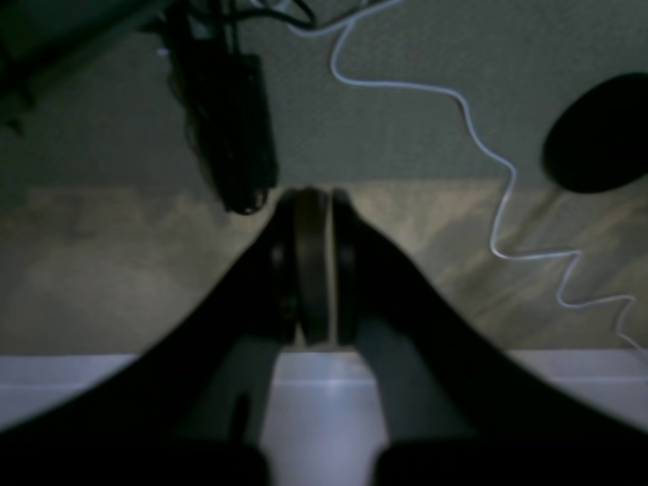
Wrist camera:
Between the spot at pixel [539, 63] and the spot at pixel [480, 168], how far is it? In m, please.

About 0.184 metres.

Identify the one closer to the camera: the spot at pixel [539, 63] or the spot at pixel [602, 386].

The spot at pixel [539, 63].

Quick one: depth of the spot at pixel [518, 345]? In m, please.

About 1.058 metres.

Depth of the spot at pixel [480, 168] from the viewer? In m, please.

About 0.674 metres.

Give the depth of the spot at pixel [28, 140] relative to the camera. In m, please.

About 0.634 metres.

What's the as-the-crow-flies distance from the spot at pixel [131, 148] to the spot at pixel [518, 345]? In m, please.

About 1.088 metres.

